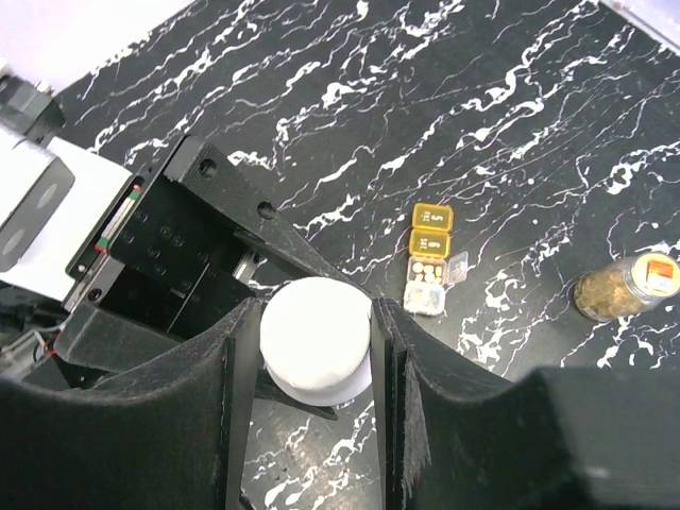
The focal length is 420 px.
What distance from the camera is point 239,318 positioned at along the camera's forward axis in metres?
0.12

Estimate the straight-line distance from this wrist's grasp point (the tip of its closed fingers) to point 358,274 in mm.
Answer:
307

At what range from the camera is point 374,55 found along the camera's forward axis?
1.758 feet

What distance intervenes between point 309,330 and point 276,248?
0.06 metres

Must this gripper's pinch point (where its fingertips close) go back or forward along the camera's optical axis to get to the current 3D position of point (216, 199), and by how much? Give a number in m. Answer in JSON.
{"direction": "forward", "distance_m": 0.029}

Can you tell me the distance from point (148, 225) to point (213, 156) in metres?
0.04

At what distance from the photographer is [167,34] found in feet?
1.88

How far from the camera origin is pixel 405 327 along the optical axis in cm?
11.0

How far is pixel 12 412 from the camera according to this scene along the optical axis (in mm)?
37

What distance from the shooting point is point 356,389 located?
156 millimetres

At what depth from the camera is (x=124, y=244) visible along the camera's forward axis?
6.61 inches

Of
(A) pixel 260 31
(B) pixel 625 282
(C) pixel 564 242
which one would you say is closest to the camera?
(B) pixel 625 282

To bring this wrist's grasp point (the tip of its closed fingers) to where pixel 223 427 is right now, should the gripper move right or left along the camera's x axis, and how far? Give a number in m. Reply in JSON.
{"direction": "left", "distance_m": 0.019}

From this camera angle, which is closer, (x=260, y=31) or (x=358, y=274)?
(x=358, y=274)

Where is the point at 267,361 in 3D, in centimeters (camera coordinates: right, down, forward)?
(-2.6, 3.7, 14.9)

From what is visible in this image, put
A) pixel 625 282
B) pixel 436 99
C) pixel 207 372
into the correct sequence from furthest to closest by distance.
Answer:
pixel 436 99 → pixel 625 282 → pixel 207 372

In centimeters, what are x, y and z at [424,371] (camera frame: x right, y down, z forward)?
(1.6, 2.2, 8.0)

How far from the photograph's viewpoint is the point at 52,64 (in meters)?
0.56

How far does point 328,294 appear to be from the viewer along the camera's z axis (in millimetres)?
147

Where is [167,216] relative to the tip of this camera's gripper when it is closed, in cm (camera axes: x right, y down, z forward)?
(-6.7, -3.5, 3.1)

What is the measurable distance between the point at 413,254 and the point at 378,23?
0.33 metres

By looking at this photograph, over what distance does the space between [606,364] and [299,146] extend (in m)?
0.41

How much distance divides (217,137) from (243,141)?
0.117 feet

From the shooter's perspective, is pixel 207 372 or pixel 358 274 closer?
pixel 207 372

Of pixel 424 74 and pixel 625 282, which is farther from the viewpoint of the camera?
pixel 424 74

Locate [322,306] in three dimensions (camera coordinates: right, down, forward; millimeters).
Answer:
(-6, 17, 147)

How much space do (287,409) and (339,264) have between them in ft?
0.53
